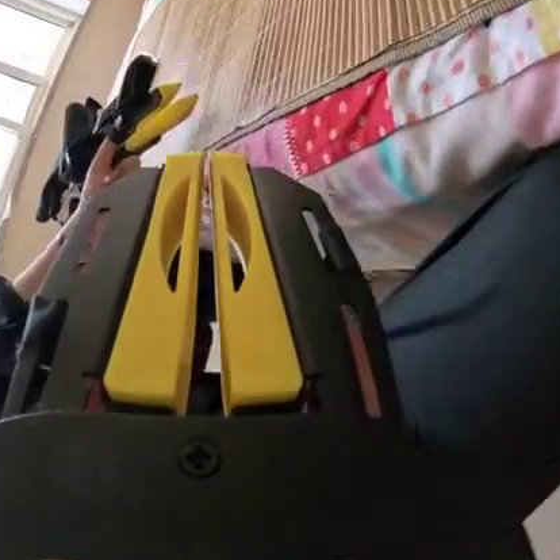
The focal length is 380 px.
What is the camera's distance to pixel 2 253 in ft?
5.319

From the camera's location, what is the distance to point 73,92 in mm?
1689

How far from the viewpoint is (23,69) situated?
166.7 centimetres

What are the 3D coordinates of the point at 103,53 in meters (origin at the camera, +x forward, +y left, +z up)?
(1.734, 1.006, 1.284)

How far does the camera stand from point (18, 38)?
161.4 cm

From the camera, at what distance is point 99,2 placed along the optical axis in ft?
5.427

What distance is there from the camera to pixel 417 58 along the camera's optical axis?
25.6 cm

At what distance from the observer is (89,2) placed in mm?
1619

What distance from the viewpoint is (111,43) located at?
1749mm

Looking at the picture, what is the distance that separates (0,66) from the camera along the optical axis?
5.140 ft

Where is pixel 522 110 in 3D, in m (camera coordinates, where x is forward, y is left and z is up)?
(0.208, -0.165, 0.095)

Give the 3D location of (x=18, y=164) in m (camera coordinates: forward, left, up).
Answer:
(1.632, 1.404, 0.558)
